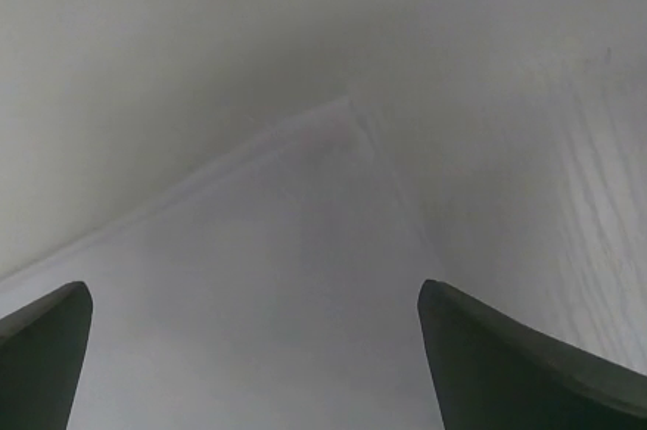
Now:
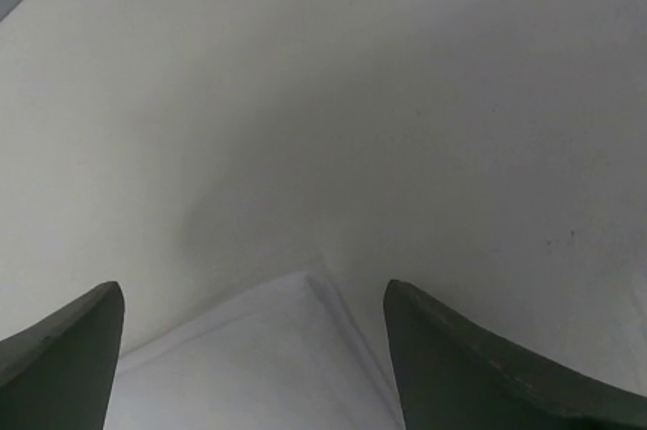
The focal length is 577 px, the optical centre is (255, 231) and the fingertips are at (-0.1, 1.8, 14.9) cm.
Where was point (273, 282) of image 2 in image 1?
[305, 114]
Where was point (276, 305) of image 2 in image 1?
[304, 140]
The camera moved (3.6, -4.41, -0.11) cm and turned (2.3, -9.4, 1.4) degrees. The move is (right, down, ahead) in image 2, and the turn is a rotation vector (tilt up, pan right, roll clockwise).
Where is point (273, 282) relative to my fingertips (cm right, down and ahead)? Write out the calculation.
Match in image 1: (305, 114)
Lens distortion: small
With the camera's turn undone = (305, 114) rotated by (-2.3, 9.4, -1.4) degrees = (399, 133)
Shift in y = 133 - 282 = -149 px
Pixels from centre = 133 - 231 = -98 px
Depth = (focal length * move down - pixels from centre * move ahead) / shift = (577 * (-4.41) - (-98) * (-0.11)) / (-149) = (-2544.57 - 10.78) / (-149) = -2555.35 / (-149) = 17.1 cm
Right of the camera = (x - centre x) * depth / focal length = (273 - 255) * 17.1 / 577 = 0.5 cm
Down from the camera = (y - centre y) * depth / focal length = (282 - 231) * 17.1 / 577 = 1.5 cm
Offset = (right, down, depth) - fingertips = (0.5, 1.5, 17.1) - (-0.1, 1.8, 14.9) = (0.6, -0.3, 2.2) cm
If I closed now, would that point be between the fingertips? no
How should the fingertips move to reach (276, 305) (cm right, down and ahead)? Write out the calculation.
Match in image 1: (304, 140)
Lens distortion: small
With the camera's turn undone = (304, 140) rotated by (-2.3, 9.4, -1.4) degrees = (399, 159)
Shift in y = 159 - 305 = -146 px
Pixels from centre = 159 - 231 = -72 px
Depth = (focal length * move down - pixels from centre * move ahead) / shift = (577 * (-4.41) - (-72) * (-0.11)) / (-146) = (-2544.57 - 7.92) / (-146) = -2552.49 / (-146) = 17.5 cm
Right of the camera = (x - centre x) * depth / focal length = (276 - 255) * 17.5 / 577 = 0.6 cm
Down from the camera = (y - centre y) * depth / focal length = (305 - 231) * 17.5 / 577 = 2.2 cm
Offset = (right, down, depth) - fingertips = (0.6, 2.2, 17.5) - (-0.1, 1.8, 14.9) = (0.7, 0.4, 2.6) cm
If I closed now, would that point be between the fingertips? no
